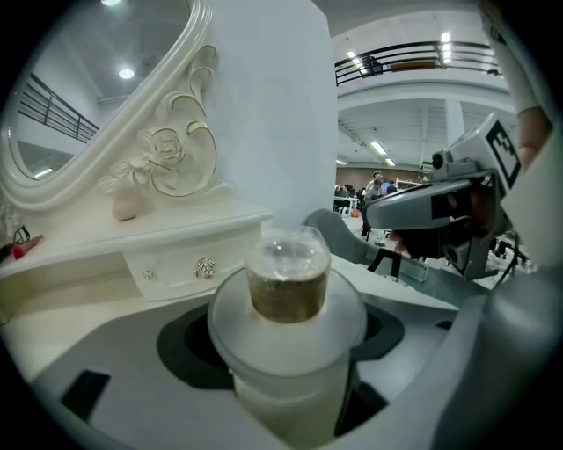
Depth reading at point (162, 248) in cm? A rough figure will do.
10
Depth reading at the small drawer at (193, 269) in cm? A rough figure will do.
13
Depth reading at point (211, 284) in cm? A rough figure will do.
14
Depth reading at point (332, 131) in cm? A rough figure will do.
46
Depth reading at point (336, 205) in cm? A rough figure will do.
485
